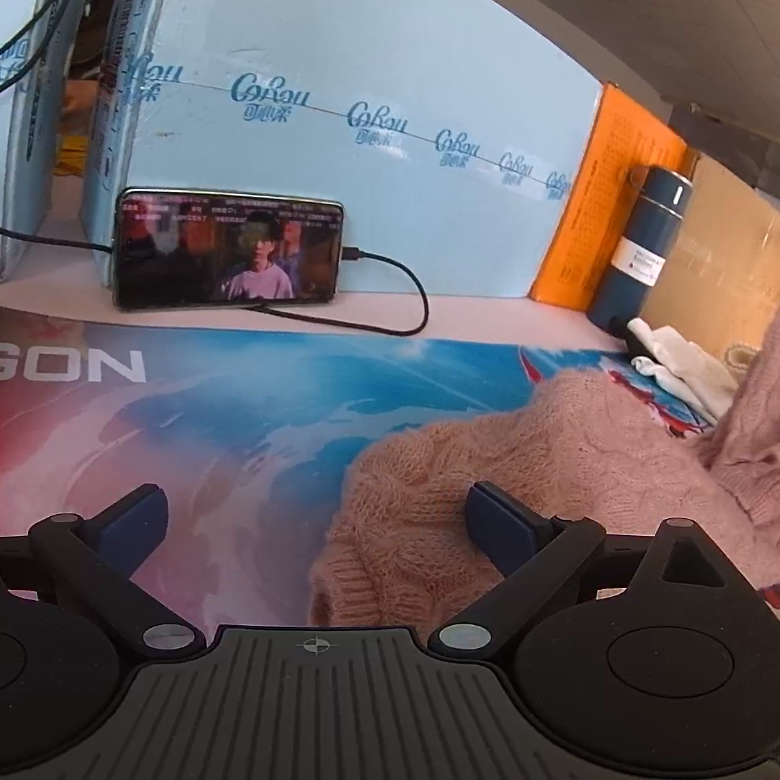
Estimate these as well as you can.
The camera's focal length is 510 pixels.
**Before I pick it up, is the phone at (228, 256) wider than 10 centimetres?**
nope

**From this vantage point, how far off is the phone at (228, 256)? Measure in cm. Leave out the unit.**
30.9

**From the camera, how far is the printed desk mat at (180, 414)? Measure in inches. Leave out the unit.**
8.5

